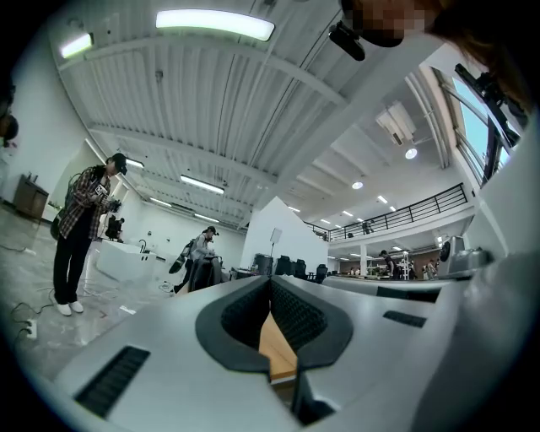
Which of the point at <227, 121> and the point at <224, 175> is at the greater distance from the camera?
Options: the point at <227, 121> | the point at <224, 175>
Answer: the point at <224, 175>
Tell me how far into the scene the point at <256, 137> sits, measured from the camera.
Options: 2.03 m | 1.15 m | 3.57 m | 0.65 m
Answer: 2.03 m
Depth of the point at <232, 247> from the viewer?
Options: 1.26 m | 2.56 m | 5.21 m | 10.57 m
Answer: 5.21 m
From the viewpoint of this shot, is the point at <311, 132> under 4 m away?
Options: No | Yes
Answer: Yes
Report the depth value at the point at <261, 210>.
Options: 8.37 m | 4.23 m | 16.55 m | 32.73 m
Answer: 4.23 m
Checking: how far is the point at <170, 213> from my camera right now?
Options: 4.93 m | 7.54 m | 11.54 m | 17.66 m
Answer: 4.93 m
How far is the point at <311, 132> located from the point at <232, 247>?
Options: 4.92 m | 3.11 m
Answer: 4.92 m
how far the point at <261, 210> from the point at <224, 175>
Options: 1.19 m | 1.68 m
Answer: 1.68 m
